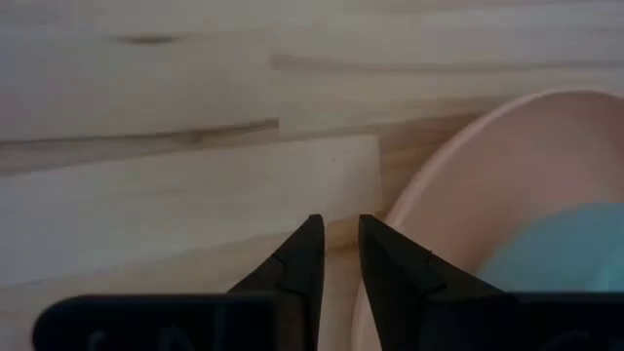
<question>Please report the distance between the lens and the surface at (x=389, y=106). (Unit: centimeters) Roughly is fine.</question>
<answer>17 centimeters from the camera.</answer>
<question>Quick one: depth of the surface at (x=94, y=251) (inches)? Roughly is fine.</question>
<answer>Roughly 5 inches.</answer>
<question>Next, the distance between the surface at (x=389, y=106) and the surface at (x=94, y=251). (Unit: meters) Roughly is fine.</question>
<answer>About 0.15 meters apart.</answer>
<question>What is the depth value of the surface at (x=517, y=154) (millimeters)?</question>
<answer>187 millimeters from the camera.</answer>
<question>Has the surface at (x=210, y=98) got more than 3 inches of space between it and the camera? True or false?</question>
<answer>True</answer>
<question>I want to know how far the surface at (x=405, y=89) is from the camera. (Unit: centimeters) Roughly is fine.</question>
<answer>I'd estimate 17 centimeters.</answer>
